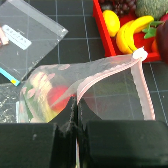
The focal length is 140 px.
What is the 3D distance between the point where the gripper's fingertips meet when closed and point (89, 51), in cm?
35.3

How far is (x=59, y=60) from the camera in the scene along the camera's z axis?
0.45 metres

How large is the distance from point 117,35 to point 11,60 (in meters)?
0.35

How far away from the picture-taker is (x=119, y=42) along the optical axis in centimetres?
44.3

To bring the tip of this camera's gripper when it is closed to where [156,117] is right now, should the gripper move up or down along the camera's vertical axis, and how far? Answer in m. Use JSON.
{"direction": "down", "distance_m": 0.084}

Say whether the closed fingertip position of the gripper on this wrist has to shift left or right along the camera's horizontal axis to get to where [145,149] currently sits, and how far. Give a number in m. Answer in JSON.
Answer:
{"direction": "right", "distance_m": 0.021}

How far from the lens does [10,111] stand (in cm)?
38.0

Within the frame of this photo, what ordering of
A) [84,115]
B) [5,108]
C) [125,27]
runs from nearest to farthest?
1. [84,115]
2. [5,108]
3. [125,27]

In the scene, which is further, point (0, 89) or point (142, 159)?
point (0, 89)

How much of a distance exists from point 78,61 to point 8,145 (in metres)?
0.44

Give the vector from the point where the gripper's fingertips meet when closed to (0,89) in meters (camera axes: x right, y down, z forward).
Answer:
(-0.240, -0.002, 0.246)

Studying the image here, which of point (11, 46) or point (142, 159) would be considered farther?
point (11, 46)

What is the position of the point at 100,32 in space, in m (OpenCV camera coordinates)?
(0.058, -0.184, 0.495)

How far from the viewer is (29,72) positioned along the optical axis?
42.4 centimetres

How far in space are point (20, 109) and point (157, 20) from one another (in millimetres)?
542

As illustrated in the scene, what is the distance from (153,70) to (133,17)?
0.750 feet

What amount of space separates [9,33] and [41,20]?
0.12 metres

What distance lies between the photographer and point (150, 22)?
18.72 inches

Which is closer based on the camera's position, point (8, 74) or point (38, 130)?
point (38, 130)

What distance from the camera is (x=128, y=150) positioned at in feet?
0.10

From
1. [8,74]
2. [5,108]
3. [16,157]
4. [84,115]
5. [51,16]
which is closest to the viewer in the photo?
[16,157]

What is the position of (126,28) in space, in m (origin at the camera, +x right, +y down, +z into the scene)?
(0.137, -0.178, 0.442)

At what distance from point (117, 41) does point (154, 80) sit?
0.18 meters

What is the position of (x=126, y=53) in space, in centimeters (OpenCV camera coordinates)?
(13.9, -9.8, 44.9)

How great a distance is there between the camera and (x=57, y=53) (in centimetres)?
45.9

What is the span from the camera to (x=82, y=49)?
1.558 ft

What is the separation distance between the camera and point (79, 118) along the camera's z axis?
0.09 meters
